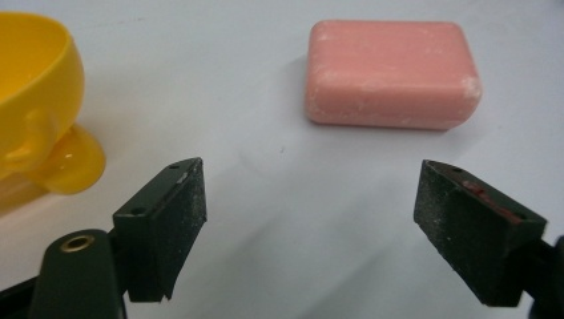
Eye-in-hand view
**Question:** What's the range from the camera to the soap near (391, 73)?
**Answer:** About 12.5 centimetres from the camera.

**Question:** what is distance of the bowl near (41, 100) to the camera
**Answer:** Approximately 9.8 centimetres.

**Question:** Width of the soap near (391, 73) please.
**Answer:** Roughly 7.4 centimetres.

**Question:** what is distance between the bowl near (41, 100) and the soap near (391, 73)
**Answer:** The distance is about 13.4 centimetres.

